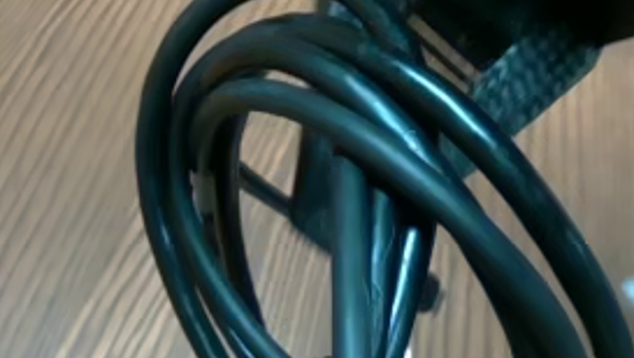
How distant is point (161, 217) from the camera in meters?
0.130

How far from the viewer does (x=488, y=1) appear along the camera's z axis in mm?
150

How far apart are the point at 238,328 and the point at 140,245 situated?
0.304 metres

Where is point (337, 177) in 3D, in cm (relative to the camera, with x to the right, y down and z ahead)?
(0.2, 0.0, 8.5)

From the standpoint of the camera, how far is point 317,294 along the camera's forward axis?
0.395 metres

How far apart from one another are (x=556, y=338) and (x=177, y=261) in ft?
0.226

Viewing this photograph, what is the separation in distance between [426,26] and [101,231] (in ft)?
1.025

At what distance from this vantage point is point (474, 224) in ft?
0.267

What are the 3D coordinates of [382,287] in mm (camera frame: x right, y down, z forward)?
(7, 12, 83)

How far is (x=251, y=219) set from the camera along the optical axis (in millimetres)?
427

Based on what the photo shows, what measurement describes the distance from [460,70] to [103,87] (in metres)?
0.383

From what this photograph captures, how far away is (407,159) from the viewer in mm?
81

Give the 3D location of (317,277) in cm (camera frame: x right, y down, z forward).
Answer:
(0.1, 5.3, 40.2)

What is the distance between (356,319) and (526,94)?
87 millimetres

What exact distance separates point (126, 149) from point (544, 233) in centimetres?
40.3

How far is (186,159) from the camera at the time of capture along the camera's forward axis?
124mm

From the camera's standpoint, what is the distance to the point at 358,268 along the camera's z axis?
3.21 inches

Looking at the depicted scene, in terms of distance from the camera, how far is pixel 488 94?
0.147 metres
